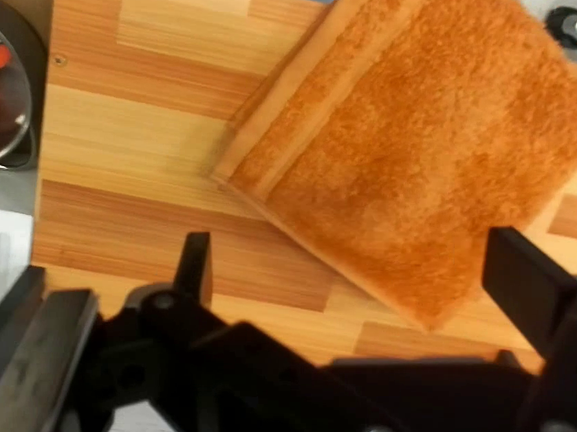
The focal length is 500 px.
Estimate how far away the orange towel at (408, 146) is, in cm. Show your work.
Actual size ≈ 17.5 cm
Edges: (318, 255), (524, 10)
Size in pixels = √((524 − 318)² + (255 − 10)²) = 320 px
Depth = focal length × actual size ÷ size in pixels = 500 × 17.5 ÷ 320 = 27.3 cm
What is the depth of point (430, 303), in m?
0.311
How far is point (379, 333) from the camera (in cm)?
36.3
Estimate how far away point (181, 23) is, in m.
0.284
